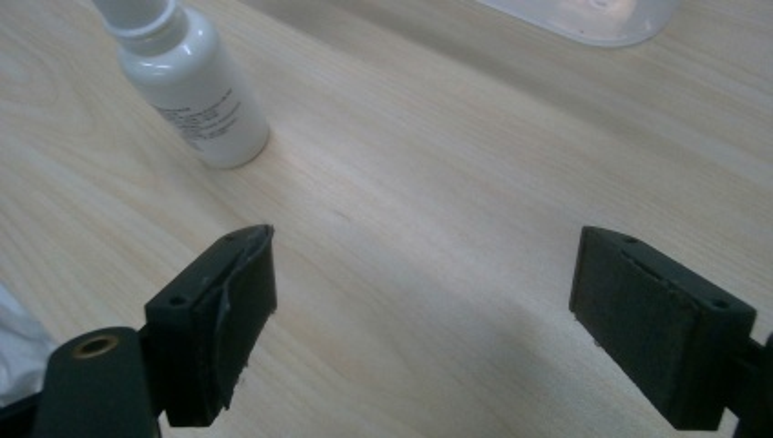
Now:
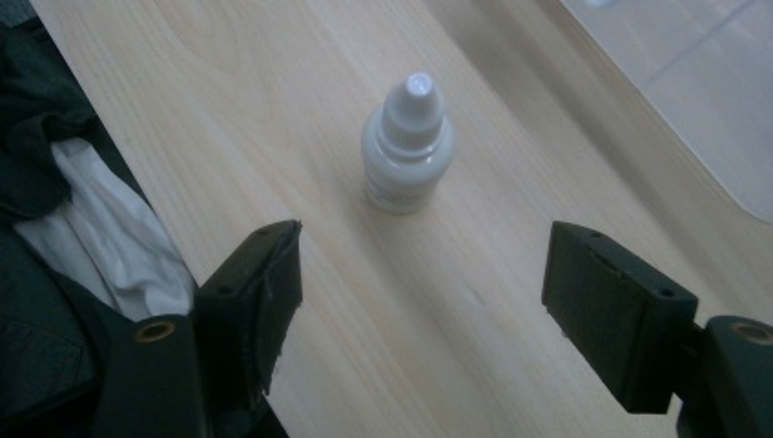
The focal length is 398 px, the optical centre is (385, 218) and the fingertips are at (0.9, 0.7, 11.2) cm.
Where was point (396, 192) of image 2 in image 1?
[178, 107]
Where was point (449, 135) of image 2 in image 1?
[200, 20]
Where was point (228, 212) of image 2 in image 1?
[59, 227]
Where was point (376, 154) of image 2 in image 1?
[125, 57]
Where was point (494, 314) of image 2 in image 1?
[366, 227]
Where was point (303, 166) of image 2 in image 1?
[133, 159]
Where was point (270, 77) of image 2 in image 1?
[91, 96]
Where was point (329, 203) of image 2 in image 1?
[165, 183]
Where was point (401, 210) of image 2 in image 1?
[236, 159]
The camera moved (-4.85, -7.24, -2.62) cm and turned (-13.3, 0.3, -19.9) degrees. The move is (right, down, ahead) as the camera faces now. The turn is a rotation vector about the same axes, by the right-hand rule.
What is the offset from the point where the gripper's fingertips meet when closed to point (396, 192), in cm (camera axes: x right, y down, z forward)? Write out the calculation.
In image 1: (178, 107)
Lens distortion: small
Without the rotation = (178, 107) rotated by (13.3, -0.3, 19.9) degrees = (223, -76)
Shift in y = -76 - 192 = -268 px
Pixels from centre = -76 - 218 = -294 px
Depth = (focal length * move down - pixels from centre * move ahead) / shift = (398 * (-7.24) - (-294) * (-2.62)) / (-268) = (-2881.52 - 770.28) / (-268) = -3651.8 / (-268) = 13.6 cm
Right of the camera = (x - centre x) * depth / focal length = (396 - 385) * 13.6 / 398 = 0.4 cm
Down from the camera = (y - centre y) * depth / focal length = (192 - 218) * 13.6 / 398 = -0.9 cm
From the fingertips = (right, down, depth) - fingertips = (0.4, -0.9, 13.6) - (0.9, 0.7, 11.2) = (-0.5, -1.6, 2.4) cm
Would the fingertips close on that exact spot? no
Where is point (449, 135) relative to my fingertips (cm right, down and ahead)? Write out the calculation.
In image 1: (200, 20)
Lens distortion: small
Without the rotation = (200, 20) rotated by (13.3, -0.3, 19.9) degrees = (274, -178)
Shift in y = -178 - 135 = -313 px
Pixels from centre = -178 - 218 = -396 px
Depth = (focal length * move down - pixels from centre * move ahead) / shift = (398 * (-7.24) - (-396) * (-2.62)) / (-313) = (-2881.52 - 1037.52) / (-313) = -3919.04 / (-313) = 12.5 cm
Right of the camera = (x - centre x) * depth / focal length = (449 - 385) * 12.5 / 398 = 2.0 cm
Down from the camera = (y - centre y) * depth / focal length = (135 - 218) * 12.5 / 398 = -2.6 cm
From the fingertips = (right, down, depth) - fingertips = (2.0, -2.6, 12.5) - (0.9, 0.7, 11.2) = (1.1, -3.3, 1.3) cm
Would the fingertips close on that exact spot? no
